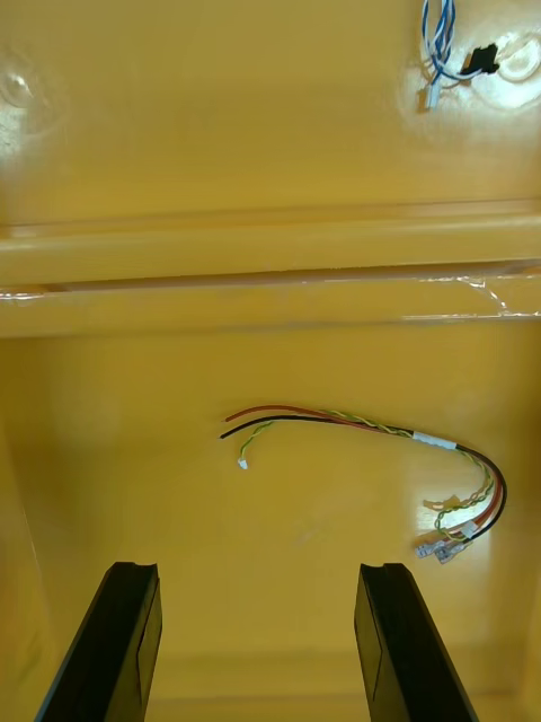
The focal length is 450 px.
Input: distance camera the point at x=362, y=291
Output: 148 millimetres
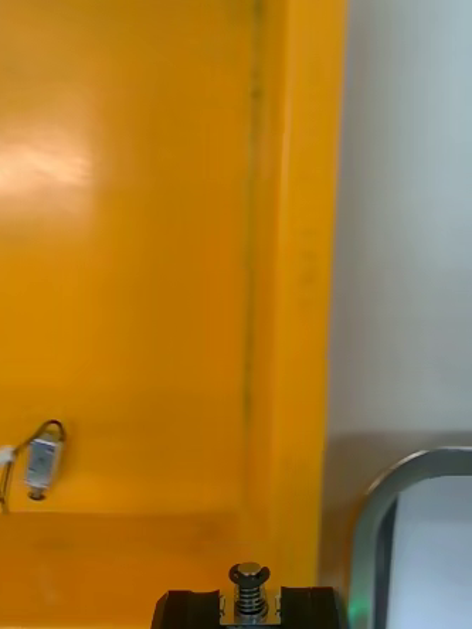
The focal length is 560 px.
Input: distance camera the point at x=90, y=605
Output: 187 millimetres
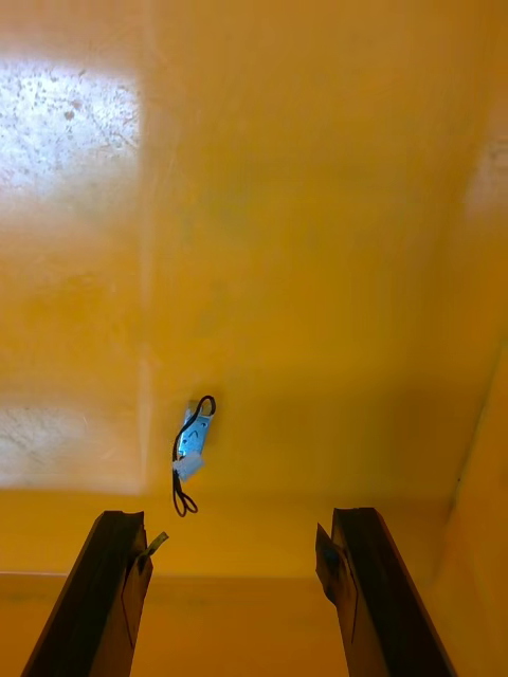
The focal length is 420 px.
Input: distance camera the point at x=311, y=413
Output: 186 millimetres
